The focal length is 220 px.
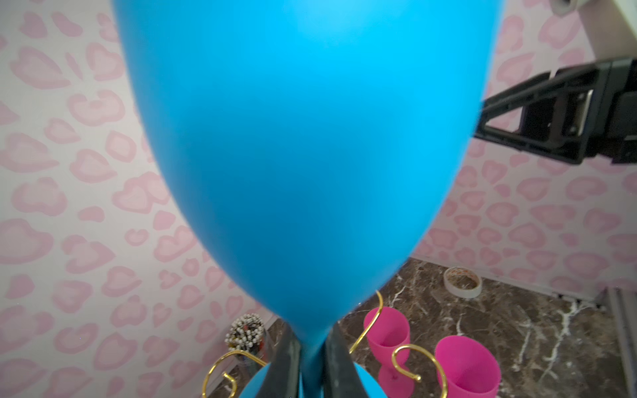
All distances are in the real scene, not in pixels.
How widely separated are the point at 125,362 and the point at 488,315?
2.809 ft

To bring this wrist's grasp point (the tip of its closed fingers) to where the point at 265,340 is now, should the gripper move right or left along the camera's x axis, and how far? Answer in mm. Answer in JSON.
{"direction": "left", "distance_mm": 99}

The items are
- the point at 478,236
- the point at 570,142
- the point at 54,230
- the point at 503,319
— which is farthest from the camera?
the point at 478,236

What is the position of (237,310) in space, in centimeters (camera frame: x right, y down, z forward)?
(-21.6, 31.3, 66.6)

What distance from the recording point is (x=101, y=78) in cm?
43.3

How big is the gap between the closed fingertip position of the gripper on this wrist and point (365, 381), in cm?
3.9

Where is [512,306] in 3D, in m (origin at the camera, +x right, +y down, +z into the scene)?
(0.511, 0.254, 0.559)

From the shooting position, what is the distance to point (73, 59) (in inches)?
15.99

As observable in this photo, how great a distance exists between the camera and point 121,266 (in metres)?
0.472

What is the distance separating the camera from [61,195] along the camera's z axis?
40.7 cm

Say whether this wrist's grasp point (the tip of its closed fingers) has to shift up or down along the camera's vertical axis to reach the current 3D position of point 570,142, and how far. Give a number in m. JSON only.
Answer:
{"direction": "up", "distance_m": 0.091}

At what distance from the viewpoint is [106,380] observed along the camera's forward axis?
0.463 metres

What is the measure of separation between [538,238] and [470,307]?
0.251 meters

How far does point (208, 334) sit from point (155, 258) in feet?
0.820

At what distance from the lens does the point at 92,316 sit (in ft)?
1.455

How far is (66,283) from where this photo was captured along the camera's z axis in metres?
0.416

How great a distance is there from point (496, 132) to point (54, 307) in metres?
0.707

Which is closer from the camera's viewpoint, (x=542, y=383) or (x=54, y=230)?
(x=54, y=230)

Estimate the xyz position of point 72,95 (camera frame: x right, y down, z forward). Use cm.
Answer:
(-43.5, -17.8, 40.8)

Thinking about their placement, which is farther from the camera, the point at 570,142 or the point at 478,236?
the point at 478,236

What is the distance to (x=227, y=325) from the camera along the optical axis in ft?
2.123

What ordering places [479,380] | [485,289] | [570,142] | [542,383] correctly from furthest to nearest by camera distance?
[485,289]
[542,383]
[479,380]
[570,142]

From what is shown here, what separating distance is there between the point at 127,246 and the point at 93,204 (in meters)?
0.100

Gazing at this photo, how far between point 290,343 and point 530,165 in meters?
0.728

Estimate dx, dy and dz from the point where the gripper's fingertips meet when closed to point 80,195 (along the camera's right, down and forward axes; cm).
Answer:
(-43.5, -5.8, 32.9)

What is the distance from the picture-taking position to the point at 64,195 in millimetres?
408

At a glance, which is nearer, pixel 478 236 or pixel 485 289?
pixel 485 289
